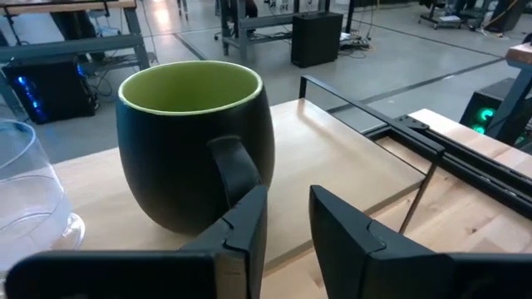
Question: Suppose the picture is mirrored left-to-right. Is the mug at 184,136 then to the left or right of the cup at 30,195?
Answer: Left

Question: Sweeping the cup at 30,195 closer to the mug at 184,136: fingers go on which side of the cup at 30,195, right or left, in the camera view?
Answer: Left

